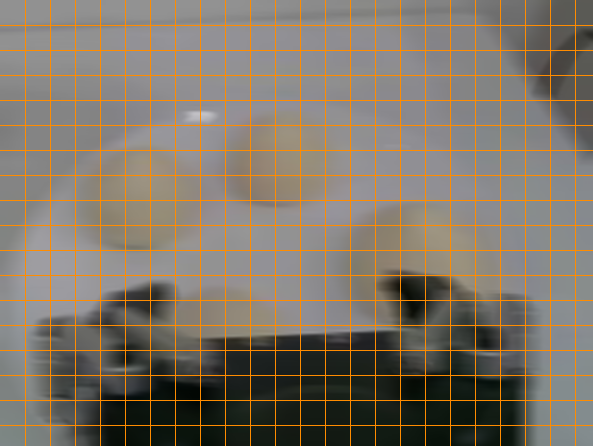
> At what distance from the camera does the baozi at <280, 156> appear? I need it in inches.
16.6 in
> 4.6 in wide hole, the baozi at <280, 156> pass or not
yes
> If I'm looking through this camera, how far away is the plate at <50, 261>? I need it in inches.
14.3 in
